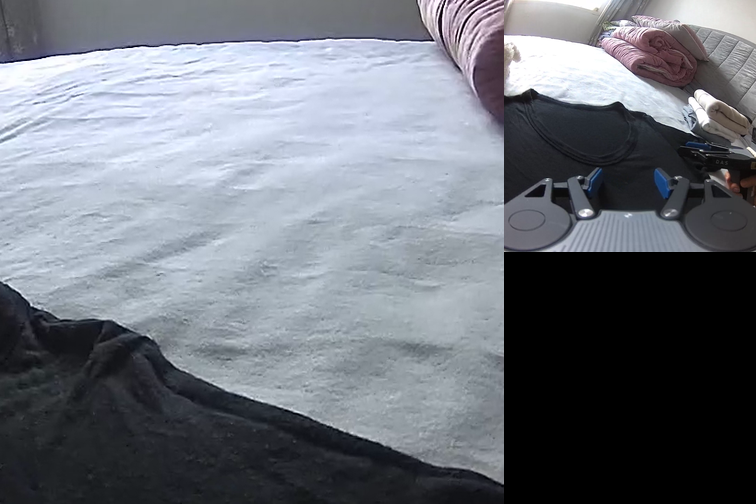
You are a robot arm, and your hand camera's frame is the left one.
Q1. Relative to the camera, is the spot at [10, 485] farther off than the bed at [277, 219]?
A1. Nope

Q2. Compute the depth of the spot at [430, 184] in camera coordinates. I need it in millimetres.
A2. 418 mm

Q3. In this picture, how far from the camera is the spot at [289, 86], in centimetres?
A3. 77.2 cm

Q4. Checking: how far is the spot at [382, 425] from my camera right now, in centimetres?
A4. 20.3 cm

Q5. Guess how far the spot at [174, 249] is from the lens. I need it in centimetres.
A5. 34.2 cm

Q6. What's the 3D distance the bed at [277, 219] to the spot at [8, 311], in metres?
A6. 0.160 m

